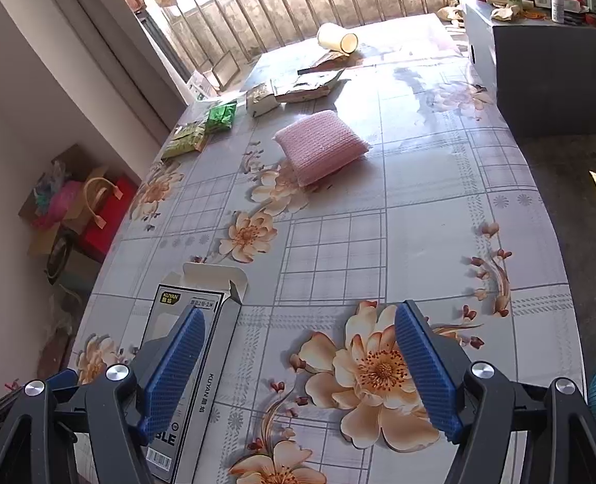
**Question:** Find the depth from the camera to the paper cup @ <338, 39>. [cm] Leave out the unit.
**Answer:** 62.2

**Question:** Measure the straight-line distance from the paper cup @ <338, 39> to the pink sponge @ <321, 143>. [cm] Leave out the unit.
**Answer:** 45.8

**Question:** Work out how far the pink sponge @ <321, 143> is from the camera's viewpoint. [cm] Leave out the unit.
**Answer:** 34.4

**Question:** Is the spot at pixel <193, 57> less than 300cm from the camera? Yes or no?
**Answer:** Yes.

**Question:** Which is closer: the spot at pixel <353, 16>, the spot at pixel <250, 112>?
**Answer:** spot at pixel <250, 112>

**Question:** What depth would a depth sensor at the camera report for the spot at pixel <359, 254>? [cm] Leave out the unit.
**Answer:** 28.3

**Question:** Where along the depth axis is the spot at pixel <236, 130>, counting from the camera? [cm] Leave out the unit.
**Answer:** 51.5

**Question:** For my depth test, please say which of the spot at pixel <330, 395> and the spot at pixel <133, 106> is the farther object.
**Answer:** spot at pixel <133, 106>

